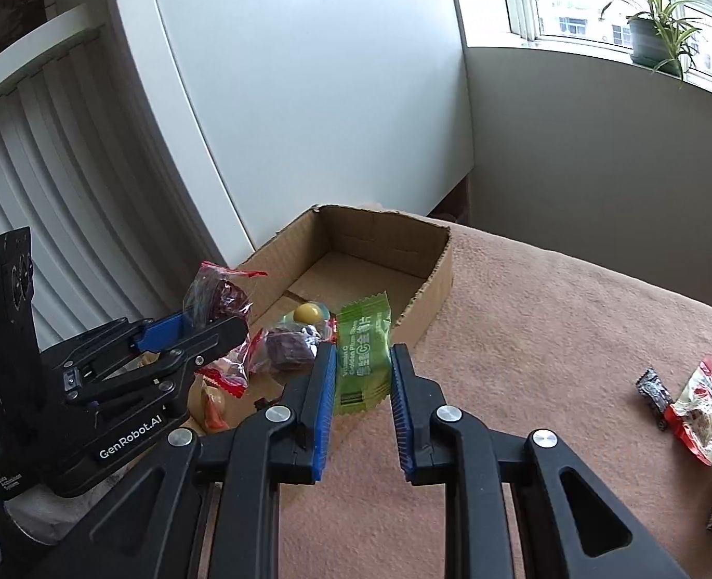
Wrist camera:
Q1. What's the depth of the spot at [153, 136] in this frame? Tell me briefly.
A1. Approximately 23.0 cm.

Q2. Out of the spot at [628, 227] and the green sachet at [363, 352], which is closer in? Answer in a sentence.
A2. The green sachet at [363, 352] is closer.

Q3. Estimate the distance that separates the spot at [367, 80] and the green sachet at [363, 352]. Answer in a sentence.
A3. I'd say 42.5 cm.

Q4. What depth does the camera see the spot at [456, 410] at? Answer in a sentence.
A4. It's about 7.9 cm away.

